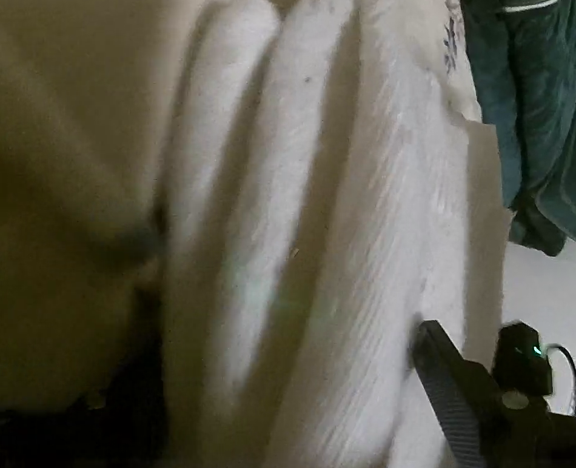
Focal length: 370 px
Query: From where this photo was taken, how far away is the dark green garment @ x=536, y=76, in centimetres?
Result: 45.6
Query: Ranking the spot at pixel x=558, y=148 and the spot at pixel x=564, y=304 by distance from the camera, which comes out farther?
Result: spot at pixel x=564, y=304
